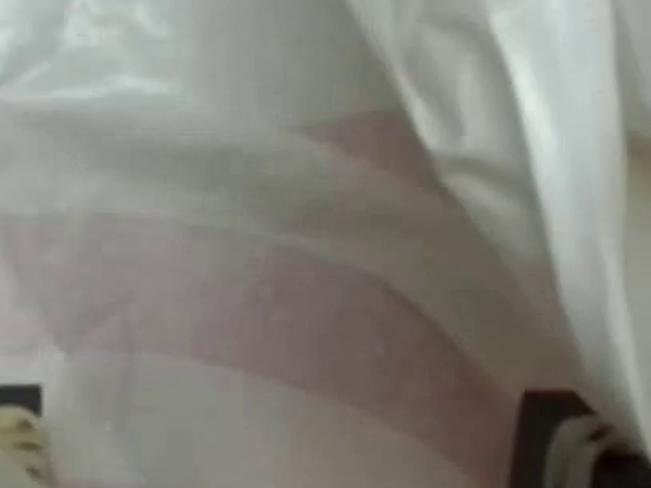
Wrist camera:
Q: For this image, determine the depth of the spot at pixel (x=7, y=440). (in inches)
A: 5.4 inches
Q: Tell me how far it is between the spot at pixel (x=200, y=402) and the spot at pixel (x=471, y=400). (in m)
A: 0.047 metres
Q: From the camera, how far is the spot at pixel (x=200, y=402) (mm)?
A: 185 millimetres
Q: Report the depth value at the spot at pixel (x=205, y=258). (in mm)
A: 185 millimetres
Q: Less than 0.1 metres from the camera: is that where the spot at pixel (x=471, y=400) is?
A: no
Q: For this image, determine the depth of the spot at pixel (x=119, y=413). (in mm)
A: 179 millimetres
